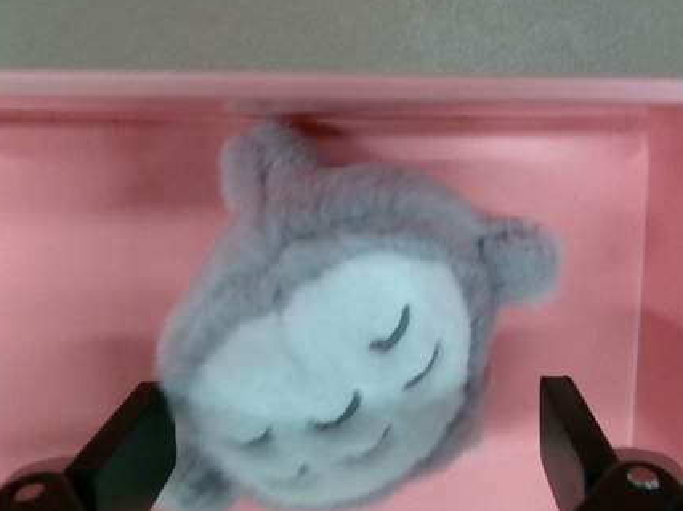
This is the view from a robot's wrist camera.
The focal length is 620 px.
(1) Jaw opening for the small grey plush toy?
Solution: around 75 millimeters
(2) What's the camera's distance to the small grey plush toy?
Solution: around 129 millimeters
